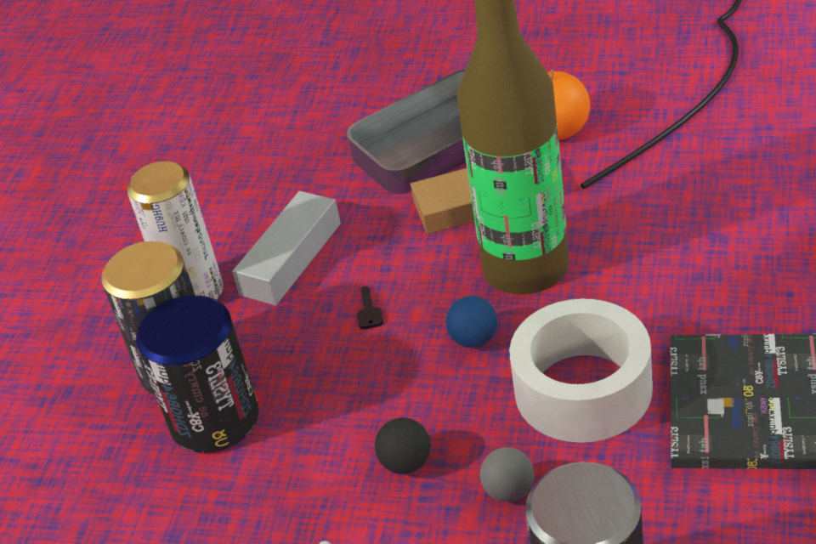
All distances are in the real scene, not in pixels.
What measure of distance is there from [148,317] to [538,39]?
23.12 inches

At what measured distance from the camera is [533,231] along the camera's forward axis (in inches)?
47.14

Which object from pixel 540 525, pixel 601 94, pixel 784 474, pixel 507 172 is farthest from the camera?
pixel 601 94

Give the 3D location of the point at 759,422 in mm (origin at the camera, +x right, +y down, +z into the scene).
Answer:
(263, 112, 1093)

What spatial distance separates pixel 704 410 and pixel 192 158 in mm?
598

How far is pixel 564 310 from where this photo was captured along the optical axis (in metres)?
1.154

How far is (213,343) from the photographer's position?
1095 mm

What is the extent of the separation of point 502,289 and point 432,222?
0.104 meters

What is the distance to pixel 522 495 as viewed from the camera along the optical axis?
106.9 cm

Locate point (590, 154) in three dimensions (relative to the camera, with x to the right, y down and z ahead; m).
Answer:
(0.171, -0.110, 1.369)

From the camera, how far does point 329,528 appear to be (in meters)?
1.090

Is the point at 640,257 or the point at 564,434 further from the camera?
the point at 640,257

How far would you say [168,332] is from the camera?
43.64 inches

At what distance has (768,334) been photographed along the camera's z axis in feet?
3.794

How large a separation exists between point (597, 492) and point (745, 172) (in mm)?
479

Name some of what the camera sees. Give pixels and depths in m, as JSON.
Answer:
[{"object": "ball", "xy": [402, 445], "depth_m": 1.089}, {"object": "tray", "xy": [411, 137], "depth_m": 1.422}]

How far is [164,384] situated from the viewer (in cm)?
110.9
